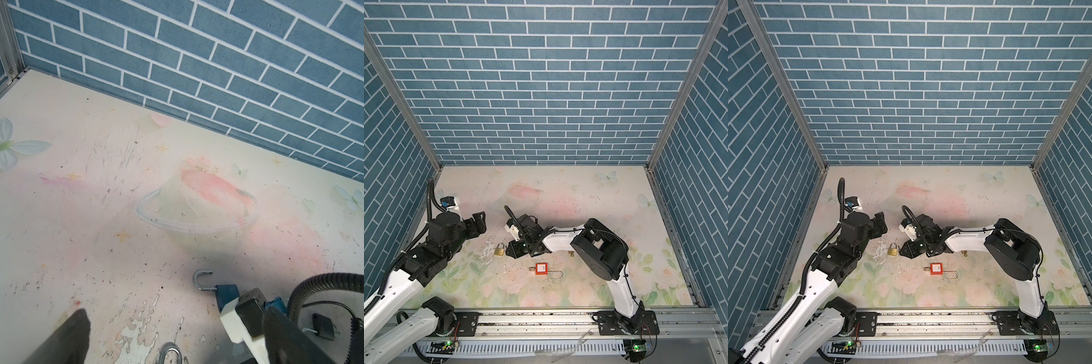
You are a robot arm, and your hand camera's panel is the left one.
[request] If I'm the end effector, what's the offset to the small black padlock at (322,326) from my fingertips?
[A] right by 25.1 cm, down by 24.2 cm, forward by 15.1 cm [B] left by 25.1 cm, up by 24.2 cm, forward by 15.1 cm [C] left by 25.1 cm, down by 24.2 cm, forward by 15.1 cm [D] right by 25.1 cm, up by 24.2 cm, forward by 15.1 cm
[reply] A
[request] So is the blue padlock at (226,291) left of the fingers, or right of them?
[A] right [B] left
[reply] A
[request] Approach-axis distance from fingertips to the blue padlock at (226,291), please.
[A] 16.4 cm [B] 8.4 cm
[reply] A
